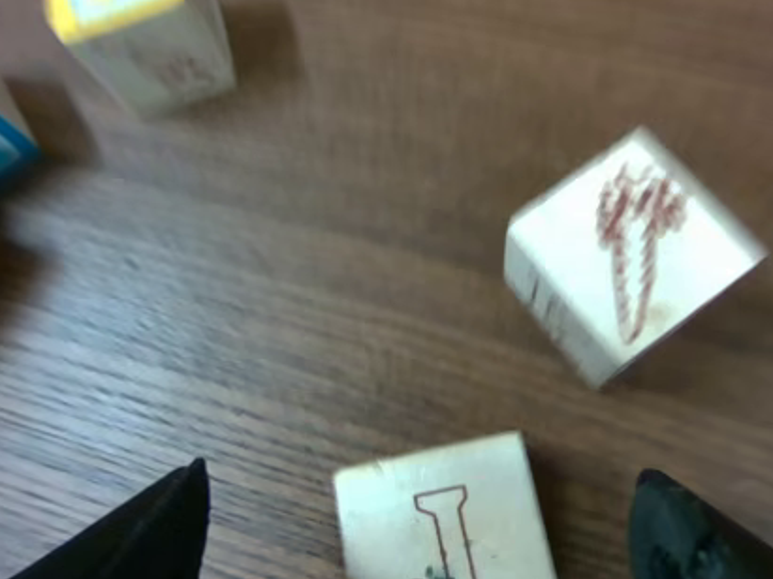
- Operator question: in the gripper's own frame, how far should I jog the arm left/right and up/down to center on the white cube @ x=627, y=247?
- 1.4 in to the right / 1.3 in up
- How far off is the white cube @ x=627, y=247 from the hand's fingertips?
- 2.1 in
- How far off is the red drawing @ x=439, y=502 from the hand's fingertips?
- 0.2 in
